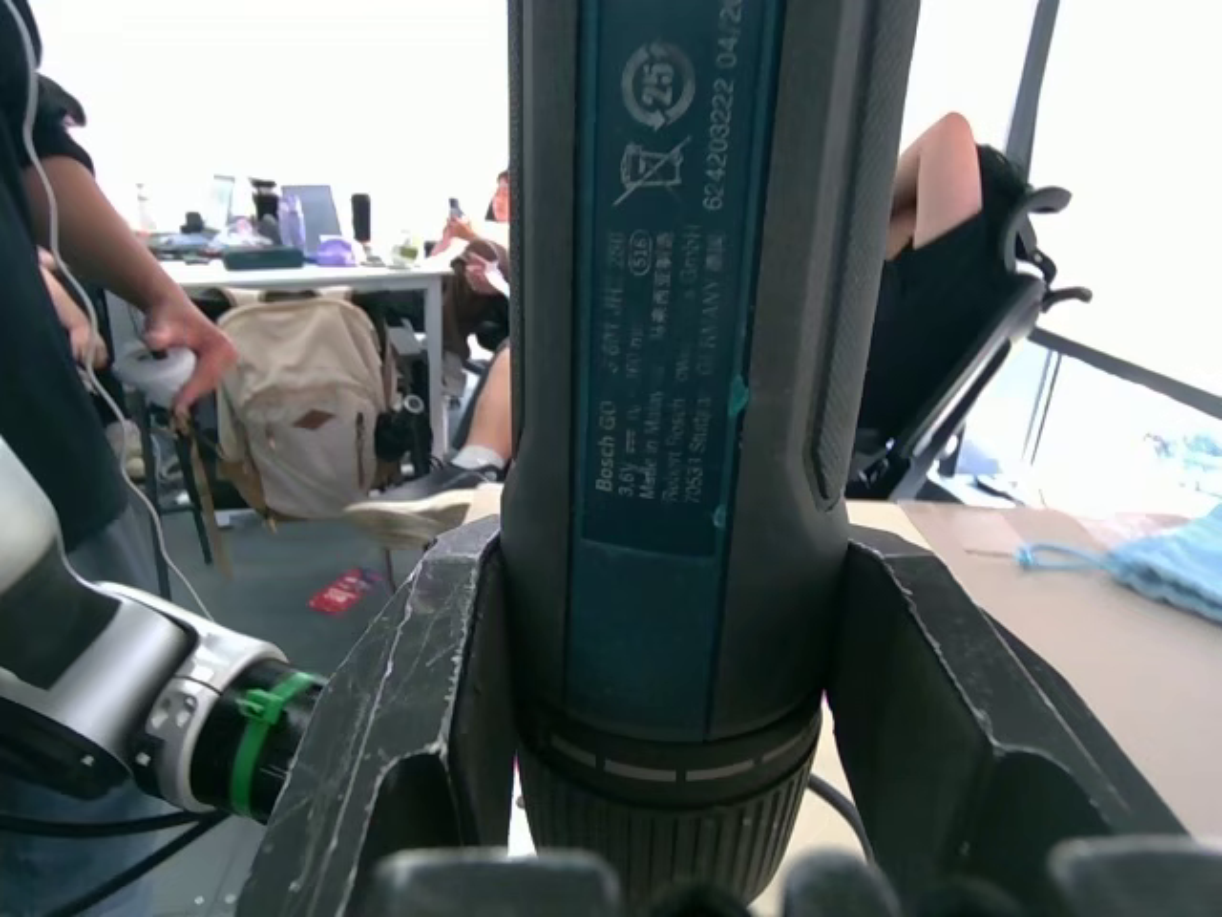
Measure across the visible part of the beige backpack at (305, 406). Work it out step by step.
Actual span ~ 38.6 cm
Opposite edges: (305, 298), (305, 518)
Span in pixels = 518 - 298 = 220 px
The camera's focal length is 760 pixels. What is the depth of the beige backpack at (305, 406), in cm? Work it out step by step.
Distance from the camera = focal length * actual span / span in pixels = 760 * 38.6 / 220 = 133.3 cm
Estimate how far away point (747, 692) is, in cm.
7.7
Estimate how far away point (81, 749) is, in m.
0.258
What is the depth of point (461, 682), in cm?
6.1
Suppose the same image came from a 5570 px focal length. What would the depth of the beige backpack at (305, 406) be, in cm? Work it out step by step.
Distance from the camera = focal length * actual span / span in pixels = 5570 * 38.6 / 220 = 977.3 cm
